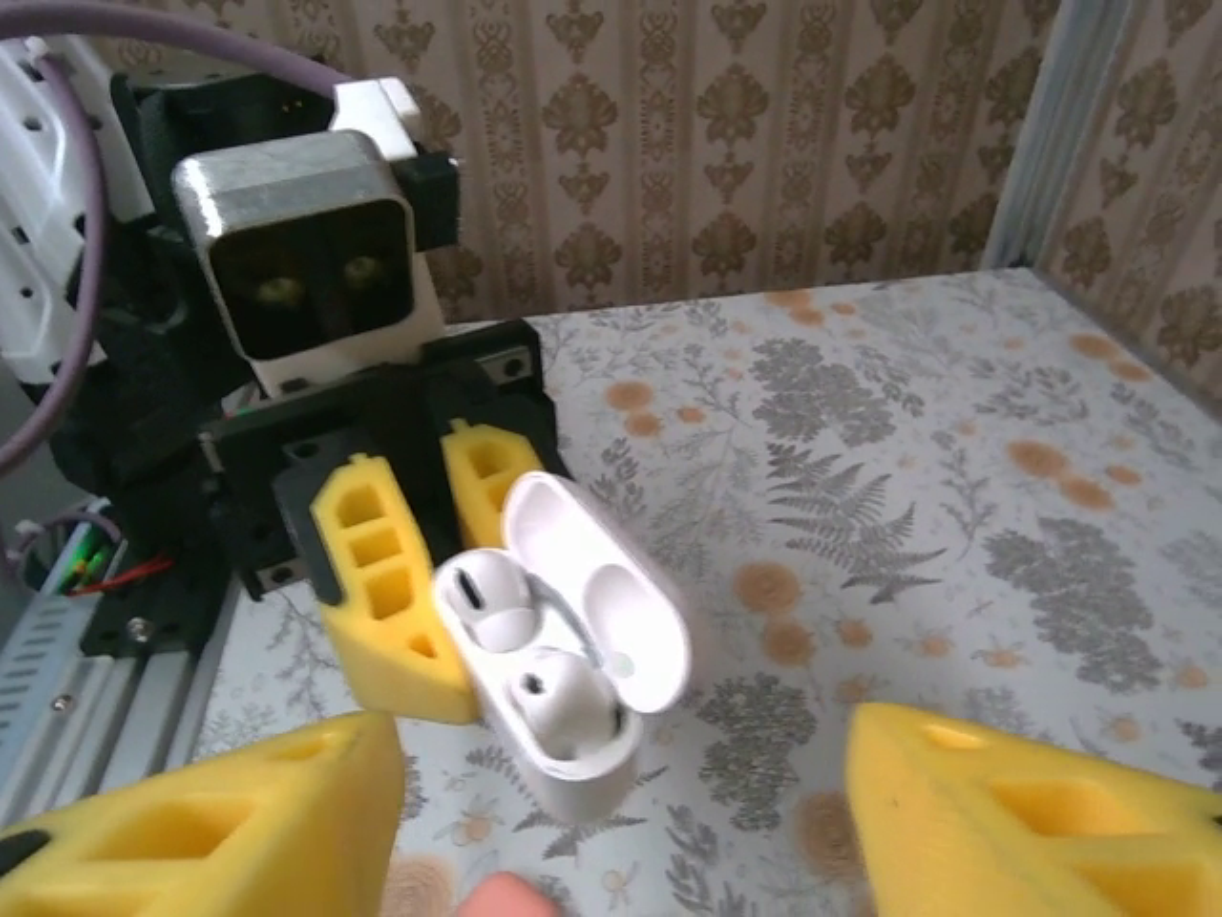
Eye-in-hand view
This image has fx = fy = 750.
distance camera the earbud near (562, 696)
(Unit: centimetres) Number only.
12.7
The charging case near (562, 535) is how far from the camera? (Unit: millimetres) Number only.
153
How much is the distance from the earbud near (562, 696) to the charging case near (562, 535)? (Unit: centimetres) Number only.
3.6
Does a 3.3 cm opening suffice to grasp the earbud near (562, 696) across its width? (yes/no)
Yes
